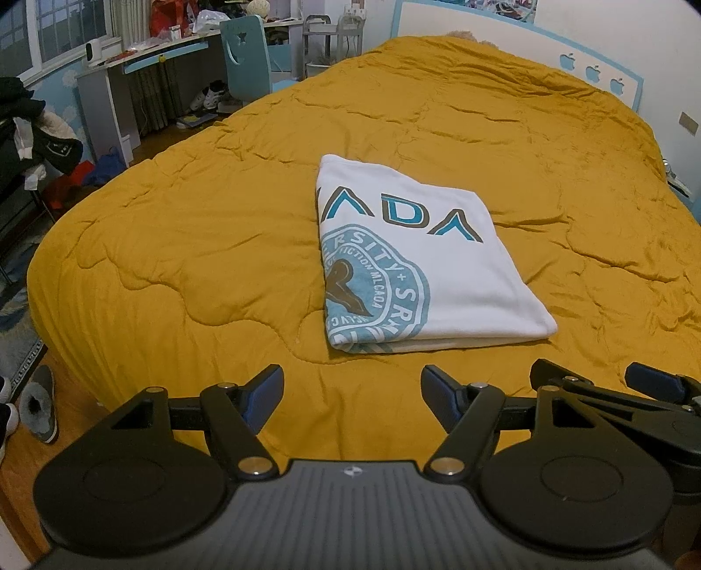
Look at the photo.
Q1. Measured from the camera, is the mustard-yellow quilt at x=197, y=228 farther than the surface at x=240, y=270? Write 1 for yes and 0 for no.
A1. 1

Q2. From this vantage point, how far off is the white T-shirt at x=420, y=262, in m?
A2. The white T-shirt at x=420, y=262 sits about 0.330 meters away.

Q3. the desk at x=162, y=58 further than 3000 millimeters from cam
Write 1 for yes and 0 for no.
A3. 0

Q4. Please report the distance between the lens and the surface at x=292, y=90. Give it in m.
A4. The depth is 0.820 meters.

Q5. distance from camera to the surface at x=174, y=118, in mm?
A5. Somewhere near 2215 millimeters.

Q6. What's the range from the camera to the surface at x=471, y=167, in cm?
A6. 59.5 centimeters.

